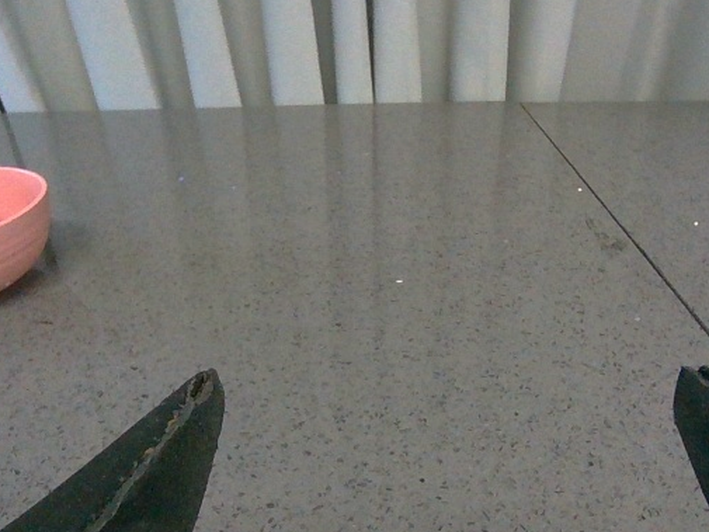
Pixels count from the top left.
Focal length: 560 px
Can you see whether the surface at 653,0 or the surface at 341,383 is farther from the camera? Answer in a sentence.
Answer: Depth comparison of the surface at 653,0 and the surface at 341,383: the farther is the surface at 653,0.
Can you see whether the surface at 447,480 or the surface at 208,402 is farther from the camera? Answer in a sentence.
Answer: Depth comparison of the surface at 447,480 and the surface at 208,402: the farther is the surface at 447,480.
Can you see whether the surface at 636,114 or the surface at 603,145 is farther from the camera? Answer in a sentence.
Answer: Depth comparison of the surface at 636,114 and the surface at 603,145: the farther is the surface at 636,114.
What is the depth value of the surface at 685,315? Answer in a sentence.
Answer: The distance from the camera to the surface at 685,315 is 0.314 m.
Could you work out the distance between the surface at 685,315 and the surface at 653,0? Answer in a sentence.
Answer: The real-world distance between the surface at 685,315 and the surface at 653,0 is approximately 0.530 m.
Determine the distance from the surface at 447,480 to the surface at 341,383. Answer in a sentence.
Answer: The distance from the surface at 447,480 to the surface at 341,383 is 0.073 m.
